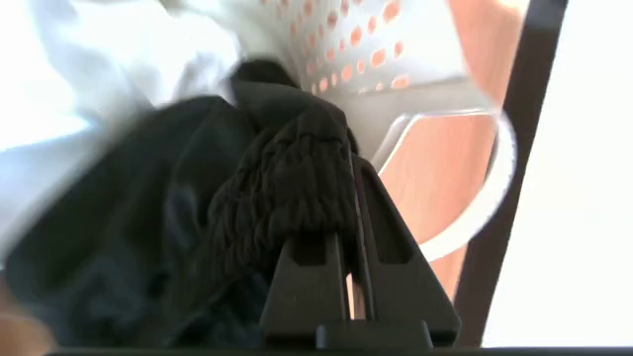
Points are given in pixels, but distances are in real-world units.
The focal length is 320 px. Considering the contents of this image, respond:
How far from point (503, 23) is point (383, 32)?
0.48 meters

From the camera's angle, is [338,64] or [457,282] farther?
[457,282]

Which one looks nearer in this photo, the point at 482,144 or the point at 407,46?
the point at 407,46

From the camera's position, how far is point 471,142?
653 millimetres

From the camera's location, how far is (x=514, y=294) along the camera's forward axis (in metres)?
0.56

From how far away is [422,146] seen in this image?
62.6 centimetres

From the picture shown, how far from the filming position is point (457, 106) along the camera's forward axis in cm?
23.9

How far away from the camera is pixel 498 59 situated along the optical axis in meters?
0.65

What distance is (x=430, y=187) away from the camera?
0.64 meters

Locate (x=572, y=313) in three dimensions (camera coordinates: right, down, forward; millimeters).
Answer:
(377, 195, 469)

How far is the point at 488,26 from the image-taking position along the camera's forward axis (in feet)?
2.10

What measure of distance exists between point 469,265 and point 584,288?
20.9 cm

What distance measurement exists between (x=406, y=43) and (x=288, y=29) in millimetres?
220

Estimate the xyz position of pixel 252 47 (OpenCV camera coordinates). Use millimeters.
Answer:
(-92, -199, 484)

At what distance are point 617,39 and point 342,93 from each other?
0.47 m

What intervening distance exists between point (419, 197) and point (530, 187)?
192mm

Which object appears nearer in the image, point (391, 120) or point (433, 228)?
point (391, 120)

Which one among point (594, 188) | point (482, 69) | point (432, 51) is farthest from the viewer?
point (482, 69)

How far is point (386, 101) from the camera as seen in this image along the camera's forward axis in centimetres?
32.5

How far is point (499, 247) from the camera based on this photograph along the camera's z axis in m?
0.60

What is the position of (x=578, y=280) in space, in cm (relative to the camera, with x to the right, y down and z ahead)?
(38.9, 14.7, 47.3)

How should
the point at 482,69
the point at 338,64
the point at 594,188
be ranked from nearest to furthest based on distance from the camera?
the point at 338,64 < the point at 594,188 < the point at 482,69

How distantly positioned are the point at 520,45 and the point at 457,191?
13.12 inches
